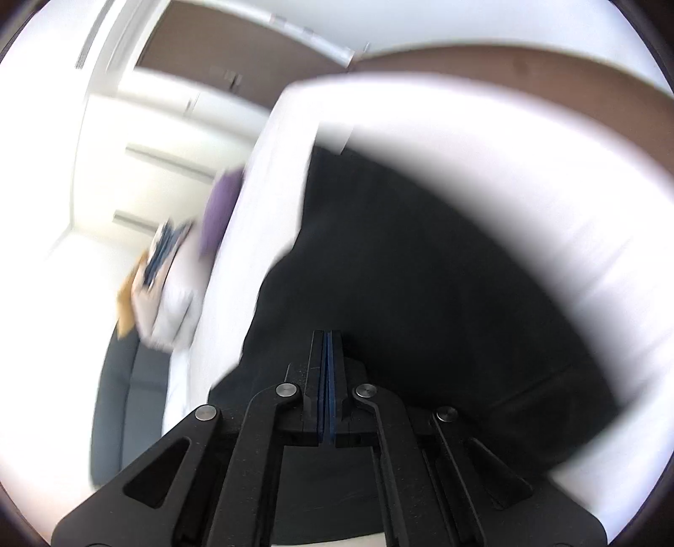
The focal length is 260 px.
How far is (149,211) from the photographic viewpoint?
2020 mm

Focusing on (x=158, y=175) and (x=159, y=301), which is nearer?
(x=159, y=301)

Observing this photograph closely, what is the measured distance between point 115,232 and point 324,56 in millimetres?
2857

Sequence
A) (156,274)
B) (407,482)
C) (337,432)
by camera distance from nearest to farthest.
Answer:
1. (407,482)
2. (337,432)
3. (156,274)

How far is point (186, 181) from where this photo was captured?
2.013 m

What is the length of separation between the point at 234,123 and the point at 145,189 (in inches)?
44.73

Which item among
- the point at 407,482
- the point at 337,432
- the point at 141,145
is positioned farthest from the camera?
the point at 141,145

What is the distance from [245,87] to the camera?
80.91 inches

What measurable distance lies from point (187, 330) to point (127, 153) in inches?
72.06

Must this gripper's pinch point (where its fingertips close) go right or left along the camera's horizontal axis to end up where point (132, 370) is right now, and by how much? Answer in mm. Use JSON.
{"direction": "left", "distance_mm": 1478}

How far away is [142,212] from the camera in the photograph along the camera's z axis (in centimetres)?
199.1

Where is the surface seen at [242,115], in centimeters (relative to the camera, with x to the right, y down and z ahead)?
(-99.3, -164.8, 224.4)

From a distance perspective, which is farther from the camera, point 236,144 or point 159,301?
point 236,144

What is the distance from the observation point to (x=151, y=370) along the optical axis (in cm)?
145.2

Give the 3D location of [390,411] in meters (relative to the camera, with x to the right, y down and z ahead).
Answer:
(0.017, 0.044, 0.075)

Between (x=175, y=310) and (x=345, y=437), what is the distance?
122.3 cm

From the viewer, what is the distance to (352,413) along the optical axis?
8.1 cm

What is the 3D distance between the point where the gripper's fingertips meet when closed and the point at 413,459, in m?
0.079

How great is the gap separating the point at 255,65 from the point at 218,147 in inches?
40.00

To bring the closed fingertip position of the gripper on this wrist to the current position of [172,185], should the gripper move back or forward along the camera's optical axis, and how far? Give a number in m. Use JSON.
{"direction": "forward", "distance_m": 1.845}

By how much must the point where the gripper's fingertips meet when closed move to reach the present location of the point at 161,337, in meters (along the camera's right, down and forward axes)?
(-0.943, 0.307, 1.012)

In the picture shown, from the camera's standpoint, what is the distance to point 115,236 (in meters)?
1.988

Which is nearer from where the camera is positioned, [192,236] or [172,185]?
[192,236]

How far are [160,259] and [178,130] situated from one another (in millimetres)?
1415

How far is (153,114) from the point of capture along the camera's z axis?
59.02 inches

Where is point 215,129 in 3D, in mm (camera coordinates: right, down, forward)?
(-1121, -1330, 1958)

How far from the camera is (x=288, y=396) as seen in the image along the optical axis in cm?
8.3
